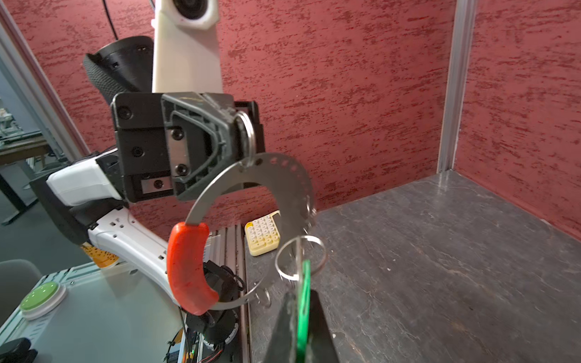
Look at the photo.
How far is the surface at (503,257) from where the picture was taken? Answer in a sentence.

The depth of the surface at (503,257) is 50.0 centimetres.

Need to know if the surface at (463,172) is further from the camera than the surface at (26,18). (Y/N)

Y.

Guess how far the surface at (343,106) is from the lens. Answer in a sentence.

The surface at (343,106) sits 66.7 centimetres from the camera.

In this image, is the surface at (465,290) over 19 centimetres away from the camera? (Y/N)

Y.

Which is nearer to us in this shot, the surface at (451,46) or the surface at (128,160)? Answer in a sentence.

Looking at the surface at (451,46) and the surface at (128,160), the camera sits closer to the surface at (128,160).

